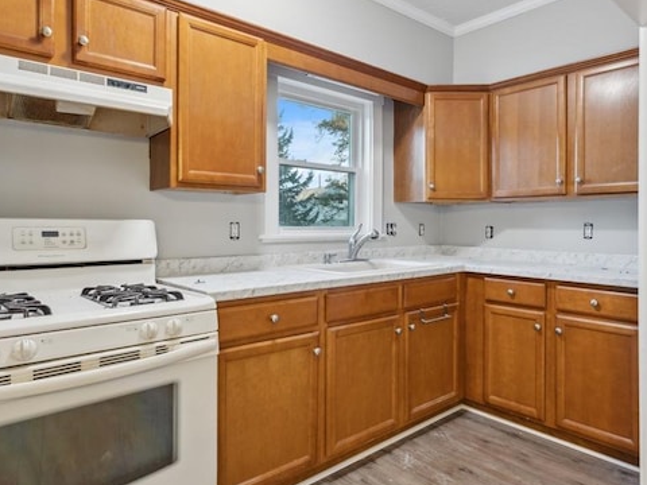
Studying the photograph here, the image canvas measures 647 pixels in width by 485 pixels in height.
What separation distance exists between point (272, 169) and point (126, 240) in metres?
1.03

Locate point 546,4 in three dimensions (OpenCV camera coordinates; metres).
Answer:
(1.52, -1.63, 3.26)

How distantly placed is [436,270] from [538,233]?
103 cm

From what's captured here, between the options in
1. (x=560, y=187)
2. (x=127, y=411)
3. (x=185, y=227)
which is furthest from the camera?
(x=560, y=187)

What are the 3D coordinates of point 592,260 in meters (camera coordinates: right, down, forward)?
(1.69, 0.11, 3.04)

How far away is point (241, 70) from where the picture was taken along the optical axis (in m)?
2.18

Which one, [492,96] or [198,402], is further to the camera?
[492,96]

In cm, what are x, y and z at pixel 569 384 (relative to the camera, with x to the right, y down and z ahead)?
(131, 76, 258)

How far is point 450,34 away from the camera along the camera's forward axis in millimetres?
3731

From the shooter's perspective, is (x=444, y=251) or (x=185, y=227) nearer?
(x=185, y=227)

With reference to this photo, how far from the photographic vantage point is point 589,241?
3.07 metres

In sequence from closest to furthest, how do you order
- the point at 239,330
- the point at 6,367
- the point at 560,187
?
1. the point at 6,367
2. the point at 239,330
3. the point at 560,187

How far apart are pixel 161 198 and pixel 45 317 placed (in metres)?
1.04

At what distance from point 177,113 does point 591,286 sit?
87.1 inches

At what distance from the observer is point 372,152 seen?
11.0ft

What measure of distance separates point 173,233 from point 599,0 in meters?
2.99

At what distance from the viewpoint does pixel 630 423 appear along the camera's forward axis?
2.37 metres

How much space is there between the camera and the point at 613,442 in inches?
95.4

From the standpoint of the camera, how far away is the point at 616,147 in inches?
107

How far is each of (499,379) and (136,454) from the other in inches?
86.1

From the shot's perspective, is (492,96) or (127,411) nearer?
(127,411)

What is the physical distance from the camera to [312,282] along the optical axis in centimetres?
208

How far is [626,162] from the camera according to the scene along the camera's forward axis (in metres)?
2.69
